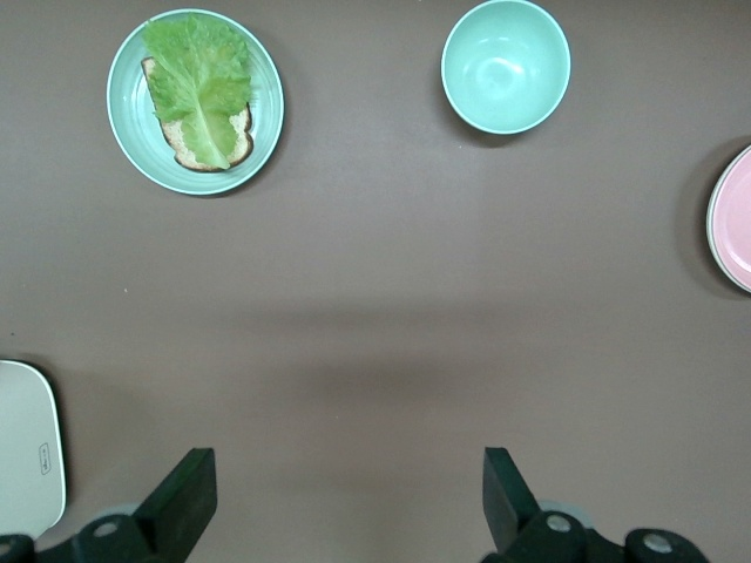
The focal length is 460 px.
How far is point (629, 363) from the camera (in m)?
0.572
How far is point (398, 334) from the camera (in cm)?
57.0
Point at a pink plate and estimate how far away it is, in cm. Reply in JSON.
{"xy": [729, 216], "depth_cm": 52.8}
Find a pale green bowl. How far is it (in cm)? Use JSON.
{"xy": [507, 55], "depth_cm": 50.5}
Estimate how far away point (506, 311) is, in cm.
56.4
